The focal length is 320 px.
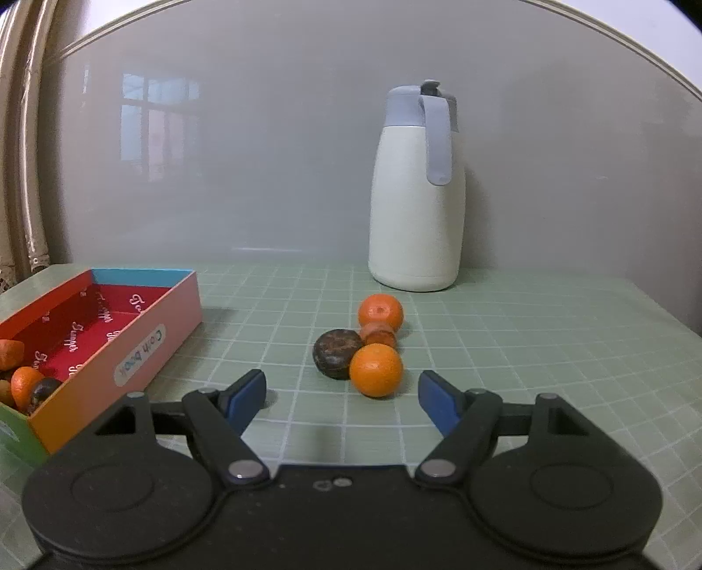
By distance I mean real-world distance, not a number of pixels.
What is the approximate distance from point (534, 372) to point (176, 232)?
569 millimetres

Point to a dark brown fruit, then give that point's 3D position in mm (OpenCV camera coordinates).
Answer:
[336, 353], at (-6, 40, 240)

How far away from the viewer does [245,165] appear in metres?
0.47

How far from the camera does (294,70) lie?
0.41m

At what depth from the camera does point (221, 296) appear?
385 millimetres

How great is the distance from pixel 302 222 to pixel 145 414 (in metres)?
0.45

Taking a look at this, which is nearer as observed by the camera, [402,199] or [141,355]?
[141,355]

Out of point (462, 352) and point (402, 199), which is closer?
point (462, 352)

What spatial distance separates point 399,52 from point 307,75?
14.6 centimetres

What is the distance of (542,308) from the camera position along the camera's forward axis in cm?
36.0

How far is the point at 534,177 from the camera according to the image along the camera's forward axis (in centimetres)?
43.8

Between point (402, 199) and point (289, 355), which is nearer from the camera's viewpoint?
point (289, 355)

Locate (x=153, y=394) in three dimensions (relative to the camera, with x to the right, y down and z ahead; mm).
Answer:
(-147, 73, 213)

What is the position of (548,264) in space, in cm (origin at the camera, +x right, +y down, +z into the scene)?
(35.9, -6.1, 49.0)

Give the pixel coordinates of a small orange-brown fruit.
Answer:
(378, 336)

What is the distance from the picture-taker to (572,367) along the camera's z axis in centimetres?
24.3

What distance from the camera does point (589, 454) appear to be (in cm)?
5.0

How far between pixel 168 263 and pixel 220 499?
1.929 ft

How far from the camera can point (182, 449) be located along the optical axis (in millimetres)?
159
